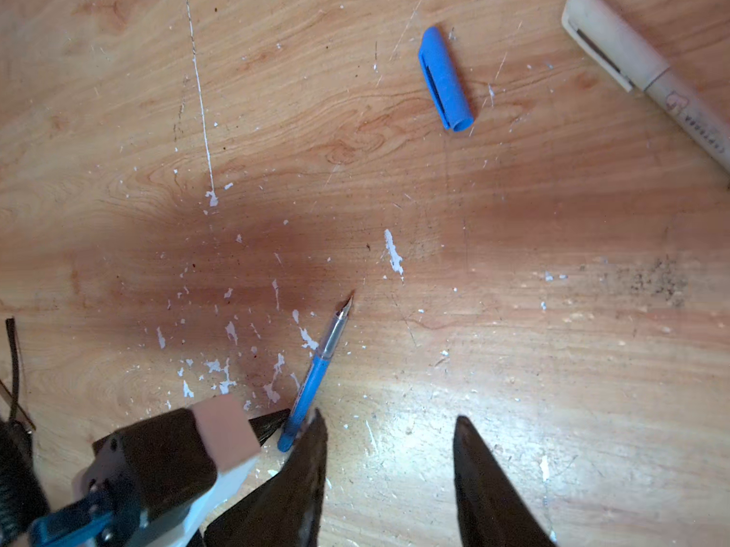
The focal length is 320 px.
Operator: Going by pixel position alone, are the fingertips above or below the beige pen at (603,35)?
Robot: The fingertips appear below the beige pen at (603,35) in the photo.
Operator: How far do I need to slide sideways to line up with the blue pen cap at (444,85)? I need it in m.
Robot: It's 0.033 m right.
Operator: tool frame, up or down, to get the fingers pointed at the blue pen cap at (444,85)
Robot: It's up in the gripper's frame.
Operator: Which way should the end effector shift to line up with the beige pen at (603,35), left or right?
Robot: It's right for the beige pen at (603,35).
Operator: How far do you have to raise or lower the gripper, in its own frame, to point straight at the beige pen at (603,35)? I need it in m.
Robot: Go 0.104 m up.
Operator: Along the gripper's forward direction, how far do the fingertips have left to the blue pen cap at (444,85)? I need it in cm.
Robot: About 14.0 cm, forward only.
